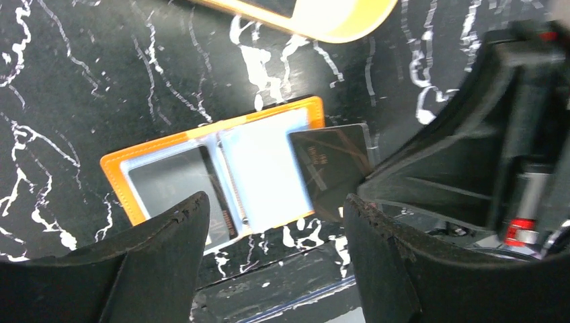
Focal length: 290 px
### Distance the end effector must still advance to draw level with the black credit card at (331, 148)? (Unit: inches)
Around 2.2 inches forward.

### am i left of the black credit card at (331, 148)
yes

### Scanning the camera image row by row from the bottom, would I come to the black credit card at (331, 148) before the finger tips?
No.

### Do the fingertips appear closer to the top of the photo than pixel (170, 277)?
Yes.

